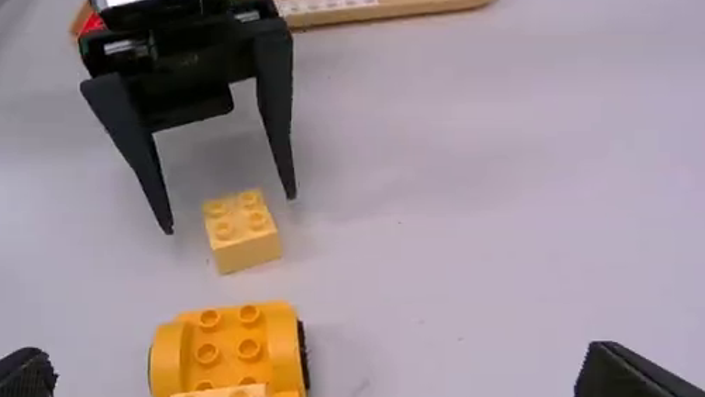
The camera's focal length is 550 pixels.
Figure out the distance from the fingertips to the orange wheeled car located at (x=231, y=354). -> about 12.5 cm
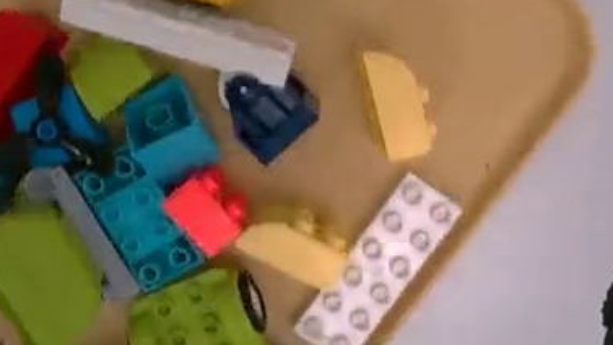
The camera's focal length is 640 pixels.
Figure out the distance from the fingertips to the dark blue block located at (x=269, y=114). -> about 17.9 cm
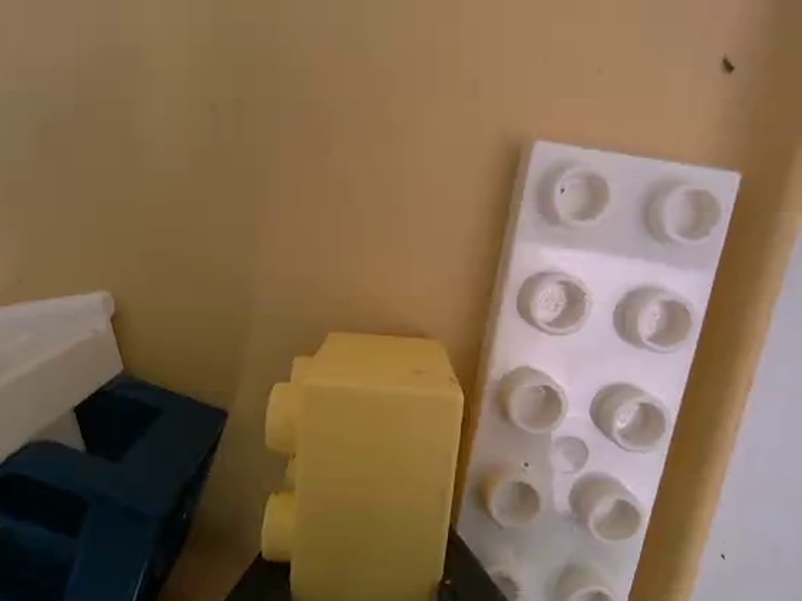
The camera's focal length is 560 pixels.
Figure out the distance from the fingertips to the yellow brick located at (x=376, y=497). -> about 2.7 cm
